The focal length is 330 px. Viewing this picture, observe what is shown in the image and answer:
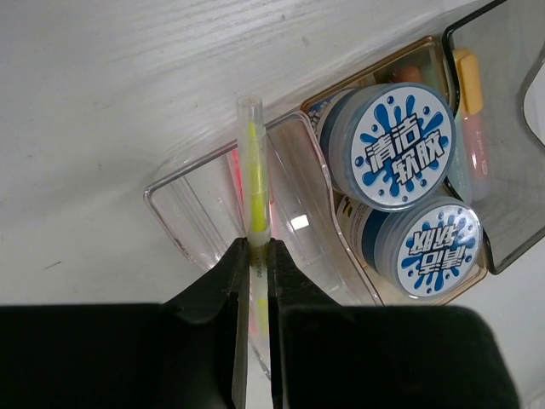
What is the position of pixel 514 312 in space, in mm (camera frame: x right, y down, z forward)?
(260, 112, 358)

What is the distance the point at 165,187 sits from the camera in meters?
0.205

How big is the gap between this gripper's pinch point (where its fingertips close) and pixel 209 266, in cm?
9.2

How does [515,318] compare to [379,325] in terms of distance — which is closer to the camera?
[379,325]

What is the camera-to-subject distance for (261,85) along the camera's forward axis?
0.204m

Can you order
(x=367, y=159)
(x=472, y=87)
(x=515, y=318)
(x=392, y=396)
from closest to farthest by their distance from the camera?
(x=392, y=396)
(x=367, y=159)
(x=472, y=87)
(x=515, y=318)

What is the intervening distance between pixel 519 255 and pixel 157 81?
0.255 metres

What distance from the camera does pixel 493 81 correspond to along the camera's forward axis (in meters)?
0.244

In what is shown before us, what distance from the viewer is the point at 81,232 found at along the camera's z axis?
198 millimetres

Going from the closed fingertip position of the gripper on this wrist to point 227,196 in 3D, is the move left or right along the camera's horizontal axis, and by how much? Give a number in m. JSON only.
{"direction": "left", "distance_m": 0.025}

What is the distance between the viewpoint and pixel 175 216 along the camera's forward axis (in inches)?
8.37

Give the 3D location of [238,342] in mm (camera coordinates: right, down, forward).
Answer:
(-9, 33, 83)

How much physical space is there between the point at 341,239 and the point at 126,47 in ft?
0.527

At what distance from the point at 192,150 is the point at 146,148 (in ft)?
0.085

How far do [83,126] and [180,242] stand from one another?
89 millimetres

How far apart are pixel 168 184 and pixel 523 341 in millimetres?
428

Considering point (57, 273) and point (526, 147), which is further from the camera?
point (526, 147)

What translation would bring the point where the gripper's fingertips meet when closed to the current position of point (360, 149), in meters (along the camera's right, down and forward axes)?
(0.046, -0.044, 0.006)

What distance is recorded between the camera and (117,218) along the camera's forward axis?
0.202 meters

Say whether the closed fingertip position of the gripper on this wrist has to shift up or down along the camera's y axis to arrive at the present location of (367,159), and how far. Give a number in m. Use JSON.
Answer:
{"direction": "up", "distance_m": 0.040}

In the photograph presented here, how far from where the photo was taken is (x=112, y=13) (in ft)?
0.561

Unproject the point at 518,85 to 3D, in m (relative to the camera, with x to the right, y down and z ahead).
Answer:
(0.181, -0.092, 0.245)

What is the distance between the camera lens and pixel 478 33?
238mm

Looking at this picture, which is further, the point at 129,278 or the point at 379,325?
the point at 129,278

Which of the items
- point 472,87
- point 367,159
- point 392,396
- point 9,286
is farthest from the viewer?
point 472,87

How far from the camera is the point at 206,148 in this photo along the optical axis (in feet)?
0.674

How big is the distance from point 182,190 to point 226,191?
2.8cm
